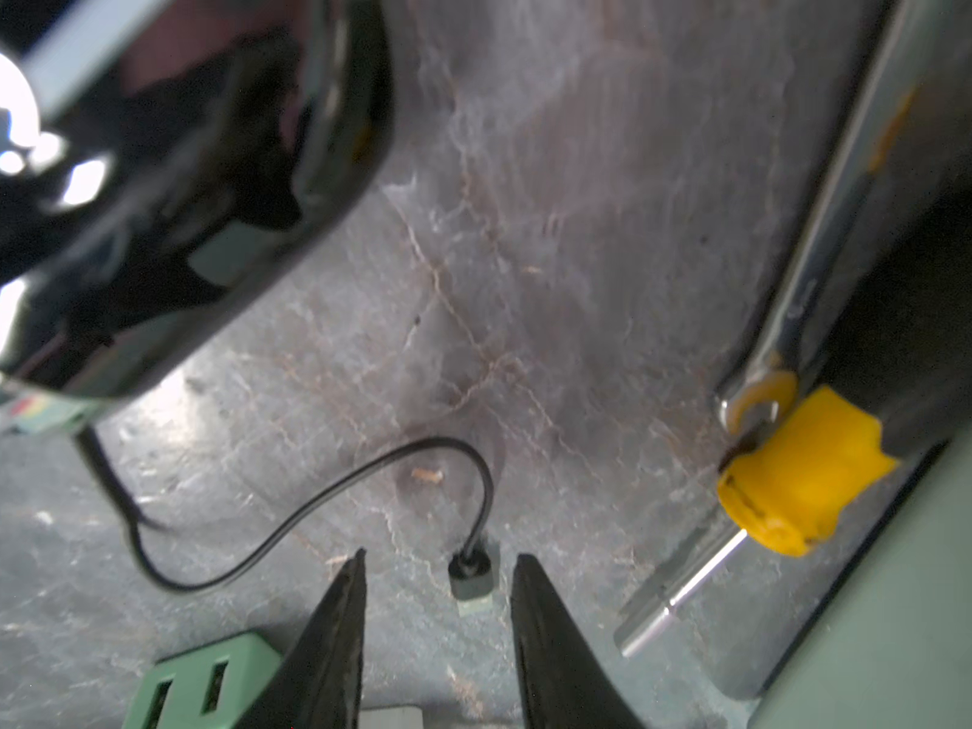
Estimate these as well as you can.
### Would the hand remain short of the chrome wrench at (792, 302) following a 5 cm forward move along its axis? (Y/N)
N

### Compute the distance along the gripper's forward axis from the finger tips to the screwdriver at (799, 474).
about 1.8 cm

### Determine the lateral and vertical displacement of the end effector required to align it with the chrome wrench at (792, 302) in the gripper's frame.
right 8.2 cm, up 5.5 cm

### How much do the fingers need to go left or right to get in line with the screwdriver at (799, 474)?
right 9.4 cm

